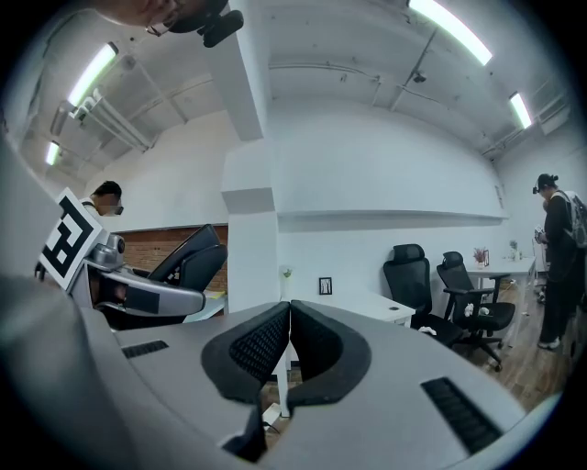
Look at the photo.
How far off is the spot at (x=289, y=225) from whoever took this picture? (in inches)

Roughly 49.9 inches.

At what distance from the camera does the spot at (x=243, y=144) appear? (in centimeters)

The depth is 105.1 centimeters.

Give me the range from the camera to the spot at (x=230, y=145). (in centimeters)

Looks like 105.4 centimeters.

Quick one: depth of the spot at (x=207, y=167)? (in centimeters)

Its depth is about 125.2 centimeters.

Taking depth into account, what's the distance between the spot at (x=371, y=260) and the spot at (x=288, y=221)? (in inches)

Estimated: 34.2 inches.

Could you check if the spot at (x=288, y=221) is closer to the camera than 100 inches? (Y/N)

Y.

